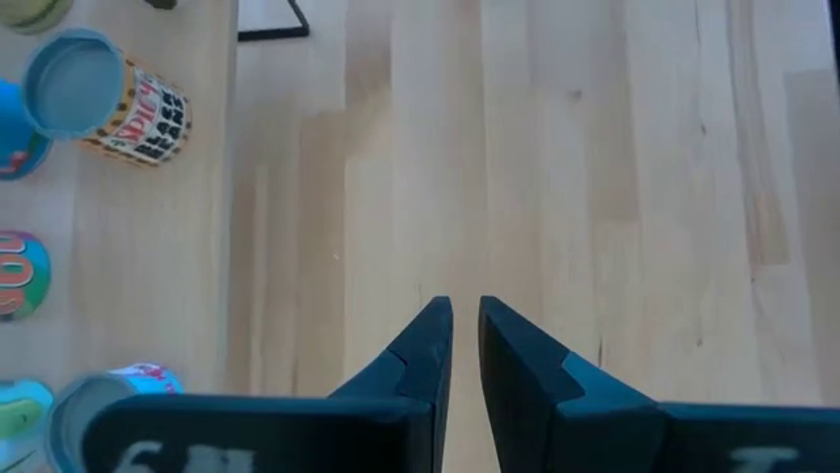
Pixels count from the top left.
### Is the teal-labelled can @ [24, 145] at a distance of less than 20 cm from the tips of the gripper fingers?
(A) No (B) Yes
(A) No

